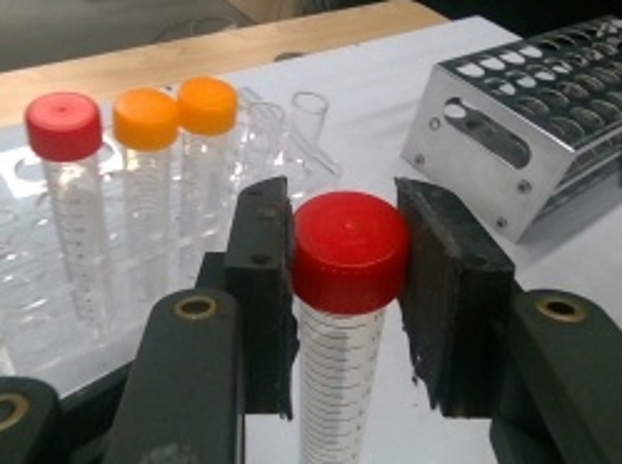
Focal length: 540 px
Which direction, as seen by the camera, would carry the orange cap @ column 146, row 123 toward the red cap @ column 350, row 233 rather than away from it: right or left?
right
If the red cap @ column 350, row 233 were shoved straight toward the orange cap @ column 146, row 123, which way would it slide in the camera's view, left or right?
left
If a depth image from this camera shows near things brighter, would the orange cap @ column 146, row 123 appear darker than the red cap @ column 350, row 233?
yes
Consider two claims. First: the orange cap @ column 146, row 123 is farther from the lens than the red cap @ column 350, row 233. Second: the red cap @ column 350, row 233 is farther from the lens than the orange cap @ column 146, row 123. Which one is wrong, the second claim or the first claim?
the second claim
